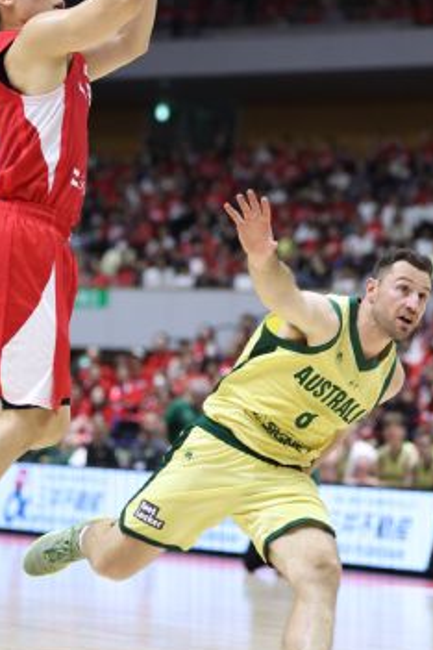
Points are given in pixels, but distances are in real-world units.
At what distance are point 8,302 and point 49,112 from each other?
28.2 inches

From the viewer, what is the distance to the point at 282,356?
735cm

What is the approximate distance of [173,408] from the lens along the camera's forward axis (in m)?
21.3

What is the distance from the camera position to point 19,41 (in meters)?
6.99

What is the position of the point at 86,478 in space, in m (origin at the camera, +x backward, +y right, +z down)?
(-20.26, -1.36, 1.60)

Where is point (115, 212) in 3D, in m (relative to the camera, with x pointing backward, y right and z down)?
(-35.71, -1.86, -2.08)

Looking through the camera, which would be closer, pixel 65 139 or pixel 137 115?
pixel 65 139

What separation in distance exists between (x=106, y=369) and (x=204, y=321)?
12.8ft

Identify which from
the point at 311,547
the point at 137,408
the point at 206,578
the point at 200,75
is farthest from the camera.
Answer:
the point at 200,75

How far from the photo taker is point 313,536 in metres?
7.20

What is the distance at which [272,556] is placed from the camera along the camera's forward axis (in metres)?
7.30

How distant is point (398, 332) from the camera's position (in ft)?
23.3

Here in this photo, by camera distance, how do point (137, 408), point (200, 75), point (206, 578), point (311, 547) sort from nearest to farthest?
point (311, 547) → point (206, 578) → point (137, 408) → point (200, 75)

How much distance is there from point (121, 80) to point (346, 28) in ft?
16.1

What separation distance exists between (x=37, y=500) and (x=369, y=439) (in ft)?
11.9

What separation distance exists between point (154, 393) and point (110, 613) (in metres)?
11.9

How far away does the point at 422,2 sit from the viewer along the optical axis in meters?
35.5

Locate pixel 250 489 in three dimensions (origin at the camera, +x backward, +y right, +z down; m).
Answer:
(-7.49, 0.13, 0.63)

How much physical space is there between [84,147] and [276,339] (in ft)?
3.39

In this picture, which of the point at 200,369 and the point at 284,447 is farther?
the point at 200,369

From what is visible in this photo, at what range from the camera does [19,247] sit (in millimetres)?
7140

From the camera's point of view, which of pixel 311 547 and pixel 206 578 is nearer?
pixel 311 547

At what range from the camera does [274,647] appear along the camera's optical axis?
11.0 m
